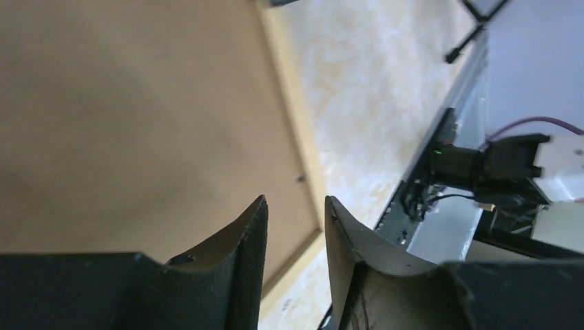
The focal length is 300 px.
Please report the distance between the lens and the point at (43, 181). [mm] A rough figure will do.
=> about 118 mm
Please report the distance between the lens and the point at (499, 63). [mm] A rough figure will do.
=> about 602 mm
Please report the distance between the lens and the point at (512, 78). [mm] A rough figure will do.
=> about 609 mm
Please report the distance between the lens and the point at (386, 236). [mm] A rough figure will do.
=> about 398 mm
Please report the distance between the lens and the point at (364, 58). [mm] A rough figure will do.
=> about 282 mm
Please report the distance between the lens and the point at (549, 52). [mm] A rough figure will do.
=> about 536 mm
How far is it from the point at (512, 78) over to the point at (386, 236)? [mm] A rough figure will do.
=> about 478 mm
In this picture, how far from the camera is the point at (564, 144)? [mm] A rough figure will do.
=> about 334 mm
